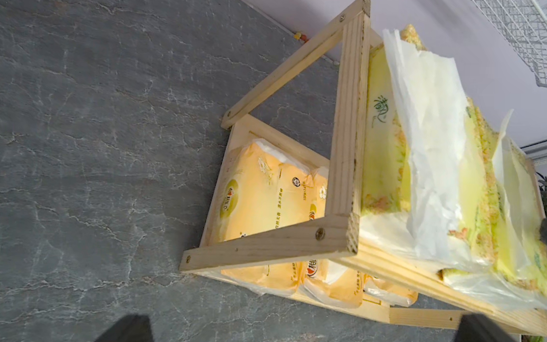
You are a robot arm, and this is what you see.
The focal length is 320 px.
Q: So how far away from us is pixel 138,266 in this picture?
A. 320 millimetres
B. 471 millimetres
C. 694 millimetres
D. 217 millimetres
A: A.
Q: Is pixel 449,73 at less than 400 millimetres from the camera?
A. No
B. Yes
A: B.
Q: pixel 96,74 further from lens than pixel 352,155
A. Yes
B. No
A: A.
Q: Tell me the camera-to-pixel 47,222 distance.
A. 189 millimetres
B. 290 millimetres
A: B.
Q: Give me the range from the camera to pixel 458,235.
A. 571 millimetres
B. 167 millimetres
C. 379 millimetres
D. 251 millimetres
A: B.
